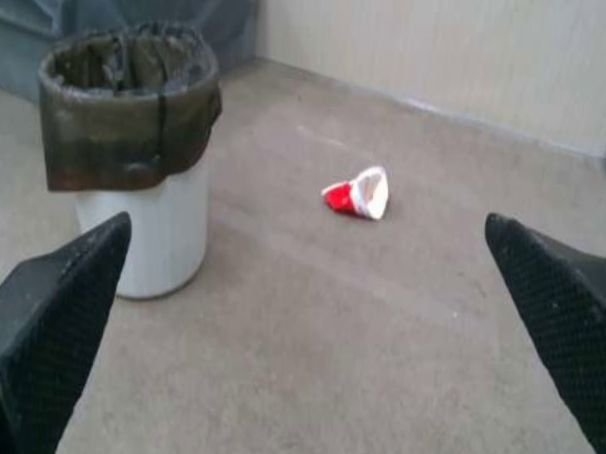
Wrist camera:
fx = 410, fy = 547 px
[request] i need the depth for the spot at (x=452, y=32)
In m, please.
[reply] 1.34 m
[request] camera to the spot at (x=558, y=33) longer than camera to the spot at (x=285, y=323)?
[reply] yes
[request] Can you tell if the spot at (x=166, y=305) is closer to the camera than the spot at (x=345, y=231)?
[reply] yes
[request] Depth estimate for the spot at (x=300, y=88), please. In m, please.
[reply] 1.43 m
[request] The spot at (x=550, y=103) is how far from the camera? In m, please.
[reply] 1.29 m
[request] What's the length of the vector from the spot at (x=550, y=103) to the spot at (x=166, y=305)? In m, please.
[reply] 1.24 m
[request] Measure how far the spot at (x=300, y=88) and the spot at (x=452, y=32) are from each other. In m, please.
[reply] 0.51 m
